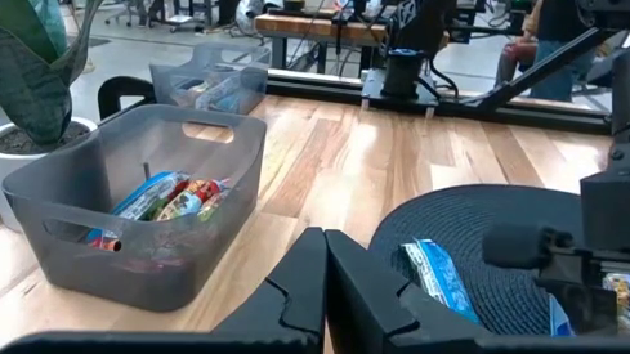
* **depth reading for the point at <215, 164>:** 43.1 cm
* **camera-to-point at <326, 84> distance:** 78.6 cm
* **the point at <491, 95> range from camera:** 70.6 cm
* **3D dist the point at <491, 95> to the point at <503, 206>:** 32.0 cm
